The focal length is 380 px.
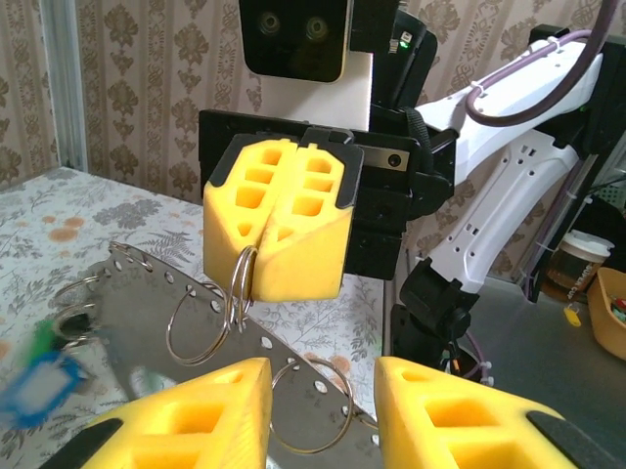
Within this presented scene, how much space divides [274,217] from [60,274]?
548 mm

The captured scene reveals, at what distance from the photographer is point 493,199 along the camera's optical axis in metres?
0.443

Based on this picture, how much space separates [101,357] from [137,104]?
552 millimetres

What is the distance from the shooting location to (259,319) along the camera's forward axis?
550 mm

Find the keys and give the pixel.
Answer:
(39,375)

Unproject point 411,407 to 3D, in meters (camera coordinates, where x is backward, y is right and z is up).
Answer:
(-0.066, 0.016, -0.030)

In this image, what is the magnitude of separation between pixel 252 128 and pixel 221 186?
5.2cm

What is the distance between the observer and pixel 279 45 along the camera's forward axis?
14.9 cm

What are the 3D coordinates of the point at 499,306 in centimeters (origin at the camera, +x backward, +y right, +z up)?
(-72.0, 34.7, -13.5)

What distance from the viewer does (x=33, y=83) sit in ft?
2.371

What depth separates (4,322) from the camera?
1.468 ft

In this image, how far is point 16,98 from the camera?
2.288ft

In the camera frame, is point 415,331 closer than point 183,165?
Yes

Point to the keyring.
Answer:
(232, 305)

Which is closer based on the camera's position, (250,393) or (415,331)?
(250,393)

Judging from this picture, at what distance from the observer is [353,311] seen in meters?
0.612

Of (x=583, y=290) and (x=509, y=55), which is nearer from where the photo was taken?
(x=509, y=55)

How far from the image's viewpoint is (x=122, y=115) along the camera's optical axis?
31.52 inches

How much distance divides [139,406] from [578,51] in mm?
429
